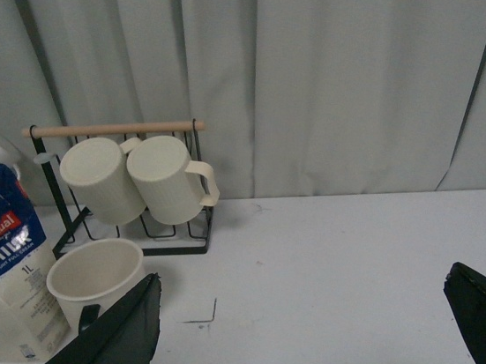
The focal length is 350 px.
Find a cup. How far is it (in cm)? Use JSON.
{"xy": [94, 274], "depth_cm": 40.6}
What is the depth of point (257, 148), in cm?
56.3
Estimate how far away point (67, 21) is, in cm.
43.7
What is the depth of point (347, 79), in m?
0.503
